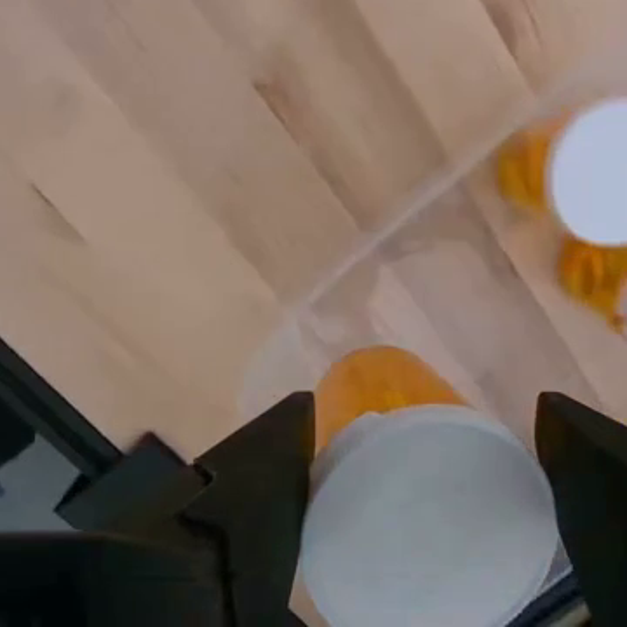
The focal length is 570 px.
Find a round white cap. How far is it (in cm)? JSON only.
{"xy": [431, 523], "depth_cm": 9.0}
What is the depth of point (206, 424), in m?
0.253
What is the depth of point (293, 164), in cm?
22.6
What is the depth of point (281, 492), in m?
0.080
